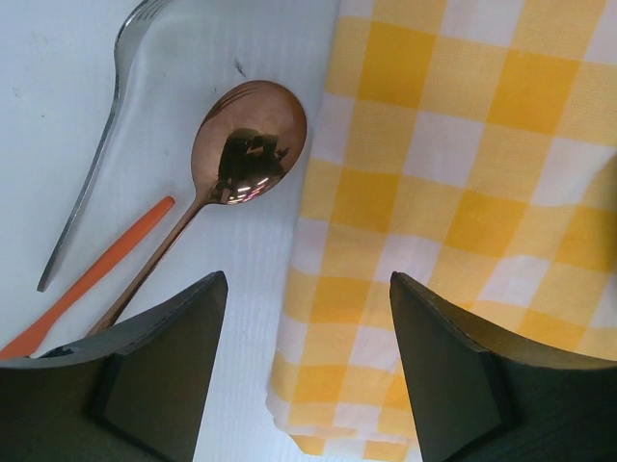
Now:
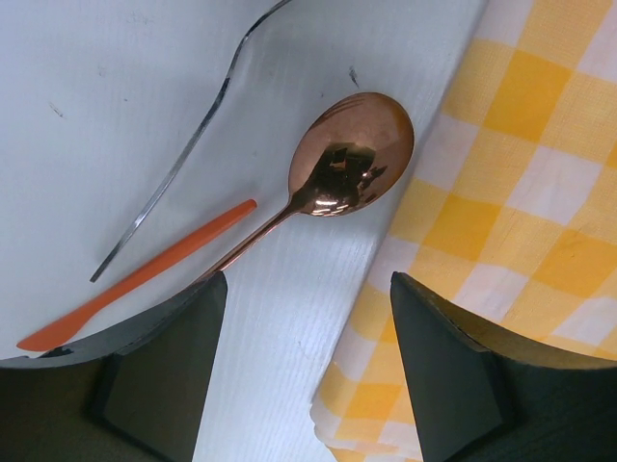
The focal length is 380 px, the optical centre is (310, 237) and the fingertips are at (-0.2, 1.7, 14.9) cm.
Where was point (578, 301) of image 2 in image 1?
[494, 262]
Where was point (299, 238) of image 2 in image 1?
[222, 228]
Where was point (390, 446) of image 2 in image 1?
[348, 428]
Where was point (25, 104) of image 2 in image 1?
out of view
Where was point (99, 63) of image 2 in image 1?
[13, 84]
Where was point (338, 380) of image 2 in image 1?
[282, 366]
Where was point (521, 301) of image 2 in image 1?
[439, 269]
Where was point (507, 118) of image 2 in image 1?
[383, 89]
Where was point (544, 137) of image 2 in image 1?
[422, 102]
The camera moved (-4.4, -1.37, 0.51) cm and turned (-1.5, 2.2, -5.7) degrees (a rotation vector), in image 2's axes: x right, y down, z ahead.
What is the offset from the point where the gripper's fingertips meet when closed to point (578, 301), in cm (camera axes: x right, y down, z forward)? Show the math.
In image 1: (494, 262)
Lens distortion: small
Without the rotation = (494, 262) rotated by (1.5, -2.2, 5.7) degrees = (473, 269)
Disparity in x = 473 − 578 = -105 px
Pixels from centre = 473 − 310 = 163 px
Depth = (focal length × move right − pixels from centre × move ahead) / disparity = (380 × (-4.4) − 163 × 0.51) / (-105) = (-1672 − 83.13) / (-105) = -1755.13 / (-105) = 16.7 cm
Right of the camera ≈ 12.0 cm
Down from the camera ≈ 2.9 cm
From the fingertips = (right, down, depth) − fingertips = (12.0, 2.9, 16.7) − (-0.2, 1.7, 14.9) = (12.2, 1.2, 1.8) cm
Is that point where the fingertips would close? no
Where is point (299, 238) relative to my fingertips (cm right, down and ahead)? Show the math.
In image 1: (222, 228)
Lens distortion: small
Without the rotation = (222, 228) rotated by (1.5, -2.2, 5.7) degrees = (208, 208)
Disparity in x = 208 − 299 = -91 px
Pixels from centre = 208 − 310 = -102 px
Depth = (focal length × move right − pixels from centre × move ahead) / disparity = (380 × (-4.4) − (-102) × 0.51) / (-91) = (-1672 − (-52.02)) / (-91) = -1619.98 / (-91) = 17.8 cm
Right of the camera = (x − centre x) × depth / focal length = (299 − 310) × 17.8 / 380 = -0.5 cm
Down from the camera = (y − centre y) × depth / focal length = (238 − 237) × 17.8 / 380 = 0.0 cm
From the fingertips = (right, down, depth) − fingertips = (-0.5, 0.0, 17.8) − (-0.2, 1.7, 14.9) = (-0.3, -1.7, 2.9) cm
Is that point where the fingertips would close? no
